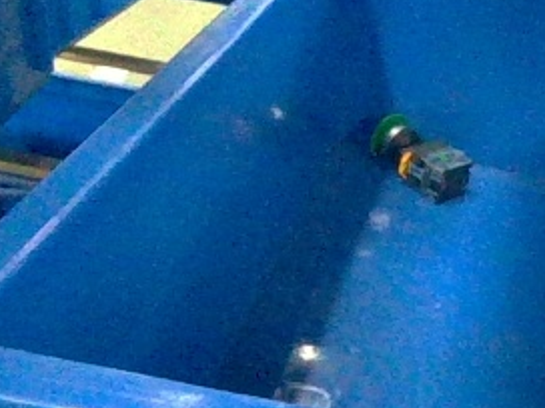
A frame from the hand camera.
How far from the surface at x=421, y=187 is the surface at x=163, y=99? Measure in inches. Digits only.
12.3
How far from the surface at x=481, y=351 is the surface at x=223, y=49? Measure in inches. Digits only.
8.9
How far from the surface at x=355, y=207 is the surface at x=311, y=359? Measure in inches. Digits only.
6.2
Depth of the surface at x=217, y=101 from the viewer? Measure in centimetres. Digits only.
36.2
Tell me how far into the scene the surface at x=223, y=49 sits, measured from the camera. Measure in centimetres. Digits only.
36.3
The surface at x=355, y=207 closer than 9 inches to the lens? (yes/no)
no
